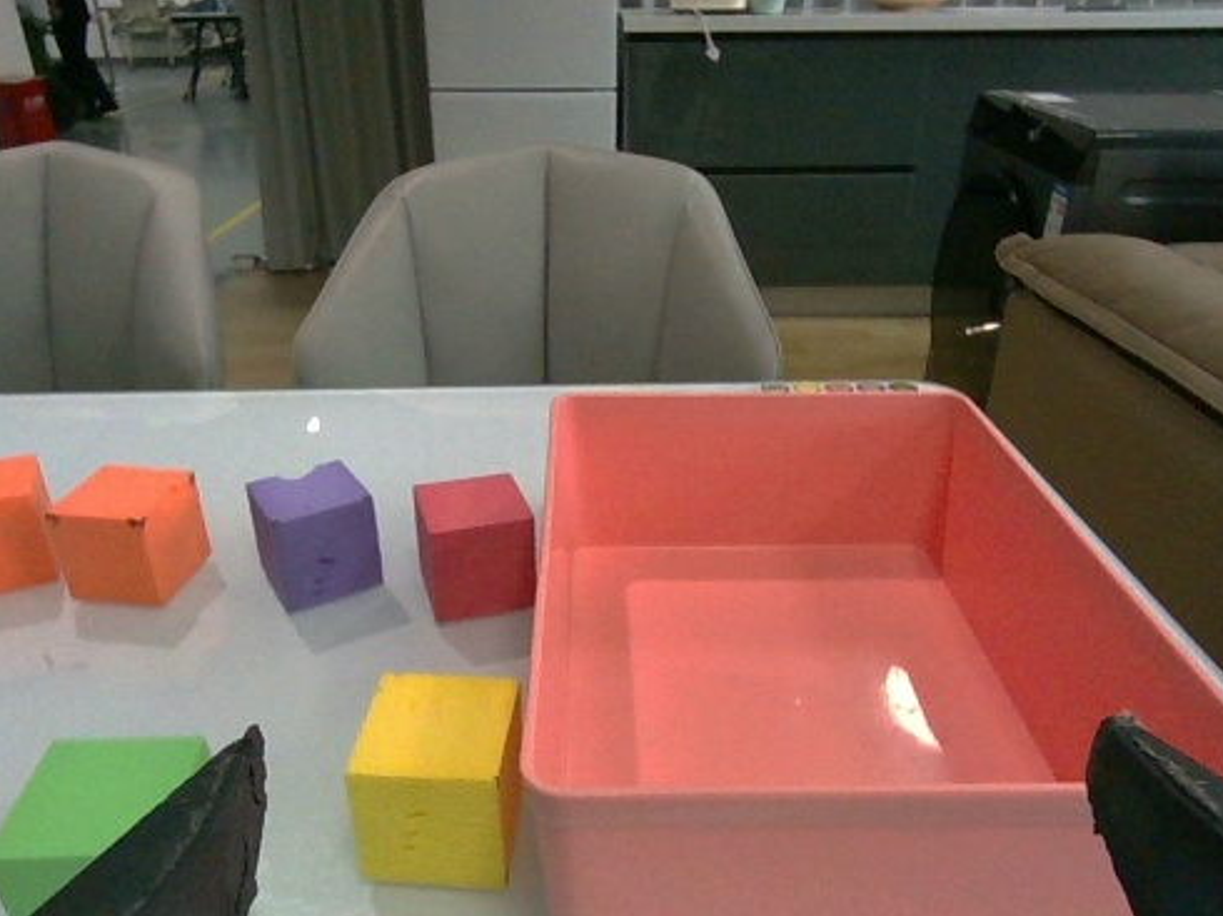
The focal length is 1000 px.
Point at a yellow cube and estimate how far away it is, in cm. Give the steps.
Position in the image: (435, 774)
Edge pixels: (433, 675), (433, 884)
Size in pixels = 884 − 675 = 209 px
Physical size ≈ 8.5 cm
Distance from the camera = focal length × physical size / size in pixels = 1000 × 8.5 / 209 = 40.7 cm
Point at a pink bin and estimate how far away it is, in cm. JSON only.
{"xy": [829, 877], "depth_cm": 33.1}
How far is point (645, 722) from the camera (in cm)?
49.3
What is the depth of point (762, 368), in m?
0.96
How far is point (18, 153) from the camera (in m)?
1.06
